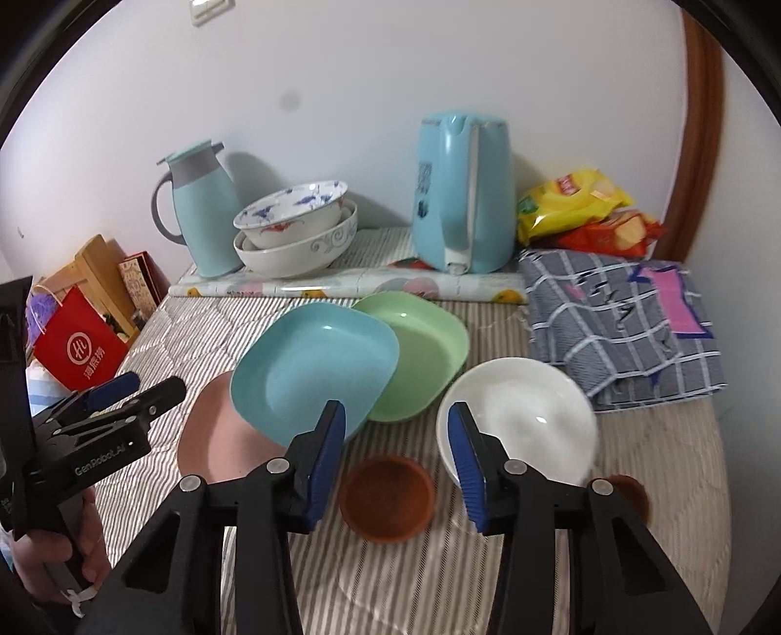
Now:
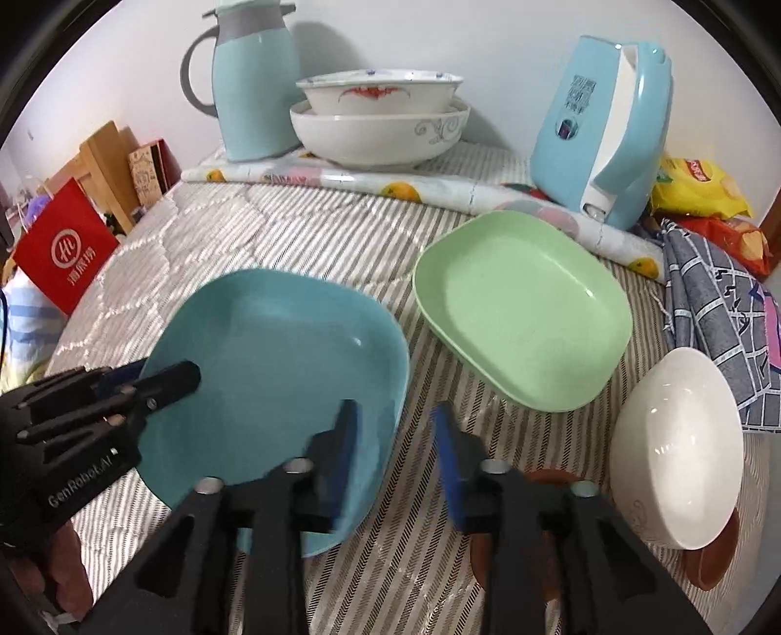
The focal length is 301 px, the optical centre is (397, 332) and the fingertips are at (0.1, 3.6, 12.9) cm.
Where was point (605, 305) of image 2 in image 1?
[453, 341]
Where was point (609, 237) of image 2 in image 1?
[466, 285]
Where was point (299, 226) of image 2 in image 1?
[253, 328]
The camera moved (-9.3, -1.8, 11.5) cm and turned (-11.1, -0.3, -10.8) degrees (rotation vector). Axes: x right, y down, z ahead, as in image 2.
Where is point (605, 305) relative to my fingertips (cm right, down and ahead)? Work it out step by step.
In image 1: (453, 341)
Lens distortion: too large to triangulate
Depth ≈ 18.4 cm
Right of the camera ≈ 15.5 cm
Down from the camera ≈ -2.0 cm
From the fingertips = (right, down, depth) - fingertips = (15.5, -2.0, 18.4) - (0.1, 3.6, 12.9) = (15.4, -5.6, 5.5) cm
Would the fingertips close on that exact spot? no
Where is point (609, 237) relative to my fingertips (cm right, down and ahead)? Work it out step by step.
In image 1: (466, 285)
Lens distortion: too large to triangulate
Depth ≈ 21.0 cm
Right of the camera ≈ 19.0 cm
Down from the camera ≈ -8.5 cm
From the fingertips = (right, down, depth) - fingertips = (19.0, -8.5, 21.0) - (0.1, 3.6, 12.9) = (18.9, -12.1, 8.1) cm
Would the fingertips close on that exact spot? no
